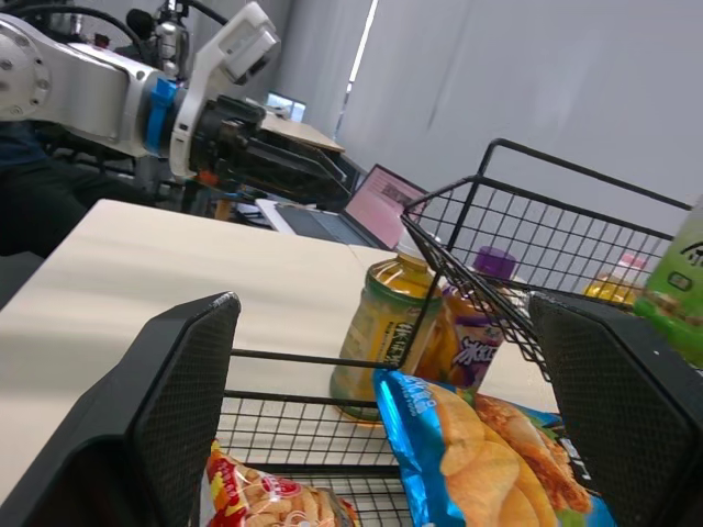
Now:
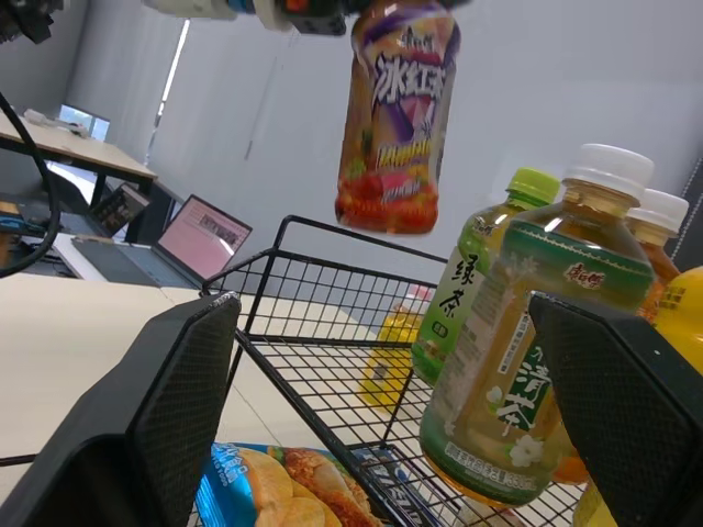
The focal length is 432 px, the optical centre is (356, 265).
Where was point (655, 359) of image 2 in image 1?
on the gripper
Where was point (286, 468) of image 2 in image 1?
[476, 411]
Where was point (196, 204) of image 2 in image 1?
[379, 173]
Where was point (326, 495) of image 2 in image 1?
[520, 447]
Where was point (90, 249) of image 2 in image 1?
[288, 213]
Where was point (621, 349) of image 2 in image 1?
on the gripper
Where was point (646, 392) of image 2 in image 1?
on the gripper
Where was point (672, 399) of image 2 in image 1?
on the gripper
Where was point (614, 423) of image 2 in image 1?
on the gripper
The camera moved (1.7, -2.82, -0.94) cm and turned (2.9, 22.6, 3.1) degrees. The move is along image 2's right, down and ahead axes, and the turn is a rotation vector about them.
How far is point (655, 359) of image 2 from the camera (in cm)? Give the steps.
Match in image 1: it moves with the camera, so can't triangulate
Depth by eye ≈ 6.7 cm
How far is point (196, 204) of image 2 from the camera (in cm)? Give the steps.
Match in image 1: (379, 173)
Lens distortion: small
Without the rotation = (379, 173) rotated by (-2.9, -22.6, -3.1) degrees = (198, 195)
Shift in y = 195 - 204 = -9 px, too small to triangulate
Depth by eye ≈ 134.0 cm
